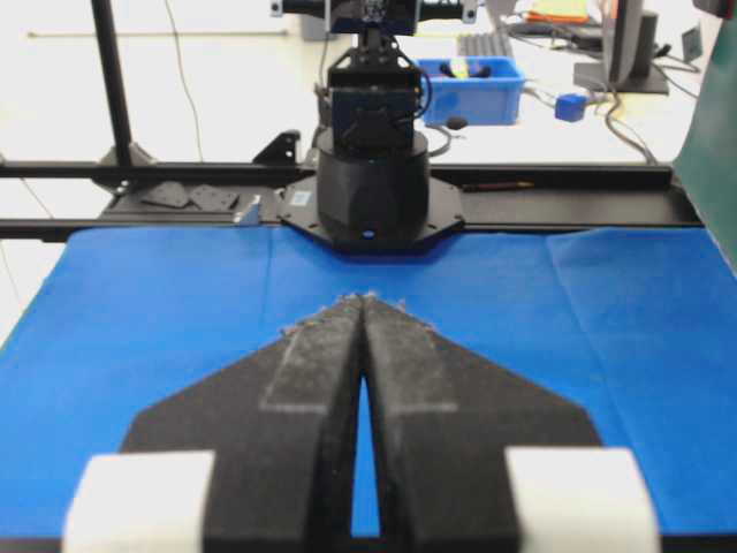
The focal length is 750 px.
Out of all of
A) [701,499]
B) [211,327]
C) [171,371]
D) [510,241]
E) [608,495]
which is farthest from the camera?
[510,241]

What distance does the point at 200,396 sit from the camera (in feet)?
0.307

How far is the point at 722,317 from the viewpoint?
69.9 cm

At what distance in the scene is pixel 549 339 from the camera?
663 millimetres

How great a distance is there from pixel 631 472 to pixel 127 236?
797 mm

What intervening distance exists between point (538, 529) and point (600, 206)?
2.894 feet

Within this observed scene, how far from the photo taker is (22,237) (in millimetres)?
848

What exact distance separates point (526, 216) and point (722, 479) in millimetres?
428

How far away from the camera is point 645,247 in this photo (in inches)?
32.10

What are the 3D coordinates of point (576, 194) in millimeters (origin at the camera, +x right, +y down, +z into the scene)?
(267, -117, 940)

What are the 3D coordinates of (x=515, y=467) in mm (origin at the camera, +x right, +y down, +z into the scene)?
(16, 19, 77)

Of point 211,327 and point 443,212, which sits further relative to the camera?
point 443,212

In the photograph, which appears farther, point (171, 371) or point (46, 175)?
point (46, 175)

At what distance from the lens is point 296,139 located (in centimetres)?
98.8

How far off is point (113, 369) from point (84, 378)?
0.077 ft

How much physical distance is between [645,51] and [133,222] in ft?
5.516

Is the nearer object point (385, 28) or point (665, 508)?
point (665, 508)

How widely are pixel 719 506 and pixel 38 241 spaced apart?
73.8 centimetres

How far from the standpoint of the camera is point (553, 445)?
3.11 inches

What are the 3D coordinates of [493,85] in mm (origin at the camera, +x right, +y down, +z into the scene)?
(313, -486, 1806)

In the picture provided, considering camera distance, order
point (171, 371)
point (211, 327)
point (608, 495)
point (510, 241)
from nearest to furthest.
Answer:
point (608, 495)
point (171, 371)
point (211, 327)
point (510, 241)

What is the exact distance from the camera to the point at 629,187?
962mm

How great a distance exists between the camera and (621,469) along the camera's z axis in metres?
0.077
